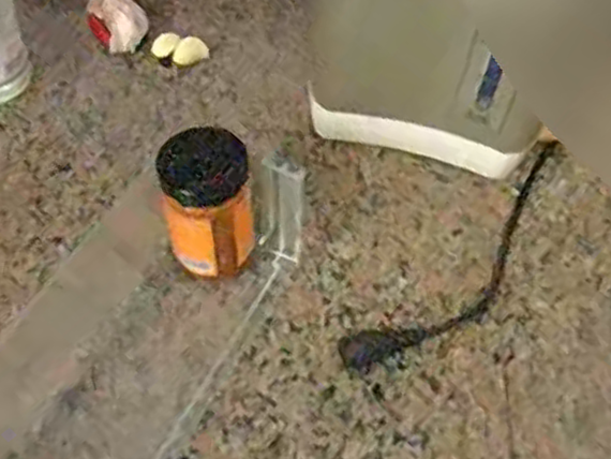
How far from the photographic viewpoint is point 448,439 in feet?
1.67

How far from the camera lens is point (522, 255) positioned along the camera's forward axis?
1.927 ft

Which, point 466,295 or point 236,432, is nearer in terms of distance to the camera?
point 236,432

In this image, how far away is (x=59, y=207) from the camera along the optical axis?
0.59m

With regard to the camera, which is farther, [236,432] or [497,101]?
[497,101]

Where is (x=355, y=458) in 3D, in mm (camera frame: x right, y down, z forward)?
(30, 144, 499)

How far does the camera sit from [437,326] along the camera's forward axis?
55.2cm

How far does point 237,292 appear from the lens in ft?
1.83

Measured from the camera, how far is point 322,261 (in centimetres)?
57.4

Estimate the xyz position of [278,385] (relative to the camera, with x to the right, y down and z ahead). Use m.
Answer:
(-0.019, 0.104, 0.521)

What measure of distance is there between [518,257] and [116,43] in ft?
1.24

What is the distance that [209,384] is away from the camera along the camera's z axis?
20.25 inches

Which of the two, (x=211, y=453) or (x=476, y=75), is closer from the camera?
(x=211, y=453)

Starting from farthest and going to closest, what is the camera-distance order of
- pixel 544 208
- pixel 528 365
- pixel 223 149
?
1. pixel 544 208
2. pixel 528 365
3. pixel 223 149

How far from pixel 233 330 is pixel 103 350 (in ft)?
0.30

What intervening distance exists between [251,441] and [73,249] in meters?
0.20

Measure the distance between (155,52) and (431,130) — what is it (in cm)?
24.9

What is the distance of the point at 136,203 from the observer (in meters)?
0.59

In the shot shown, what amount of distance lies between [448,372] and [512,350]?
0.05m

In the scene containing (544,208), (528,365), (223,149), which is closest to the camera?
(223,149)

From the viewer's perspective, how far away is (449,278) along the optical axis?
0.57 meters

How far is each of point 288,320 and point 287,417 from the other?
2.75 inches

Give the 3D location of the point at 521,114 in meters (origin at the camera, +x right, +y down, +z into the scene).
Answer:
(0.152, -0.083, 0.567)
